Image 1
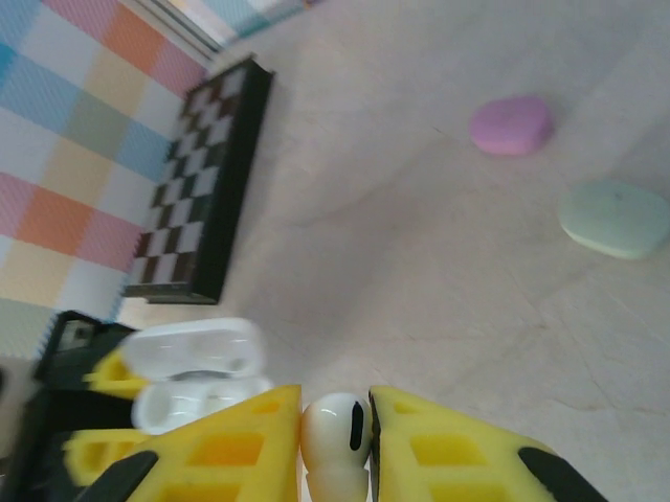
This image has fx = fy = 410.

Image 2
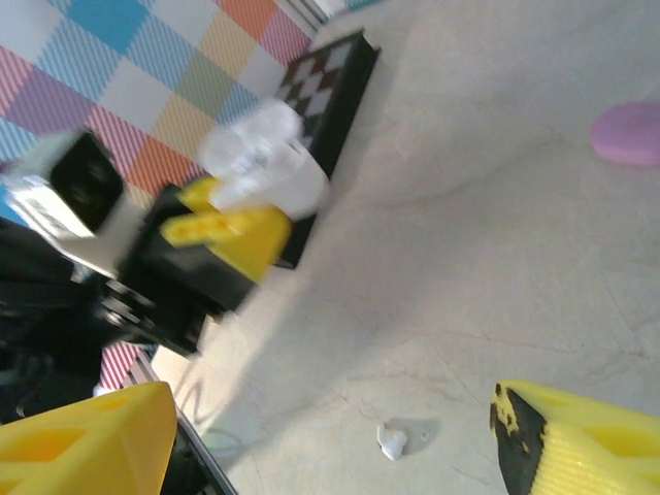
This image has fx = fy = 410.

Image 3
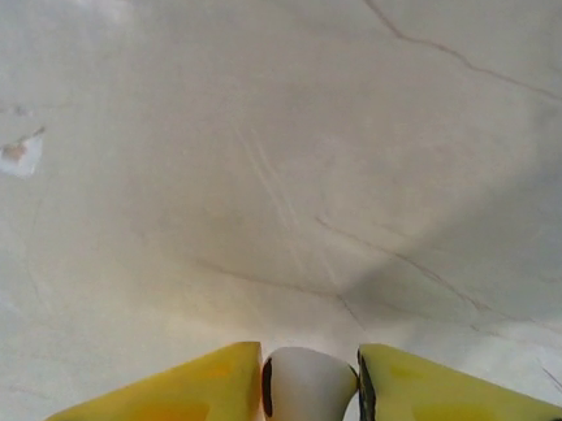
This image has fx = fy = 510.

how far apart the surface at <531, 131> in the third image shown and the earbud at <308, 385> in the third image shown Just about 5.3 cm.
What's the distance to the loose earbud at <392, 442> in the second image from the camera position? 32.8 cm, roughly.
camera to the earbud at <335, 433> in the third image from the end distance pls Approximately 7.8 cm.
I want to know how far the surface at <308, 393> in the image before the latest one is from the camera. Roughly 42.3 cm.
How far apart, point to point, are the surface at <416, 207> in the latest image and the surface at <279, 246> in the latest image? Around 2.3 cm.
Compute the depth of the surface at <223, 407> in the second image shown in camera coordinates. It's roughly 50.9 cm from the lens.
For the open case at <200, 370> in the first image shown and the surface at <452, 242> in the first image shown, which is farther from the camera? The surface at <452, 242> in the first image shown.
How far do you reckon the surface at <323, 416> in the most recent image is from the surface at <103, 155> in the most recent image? The distance is about 5.5 cm.
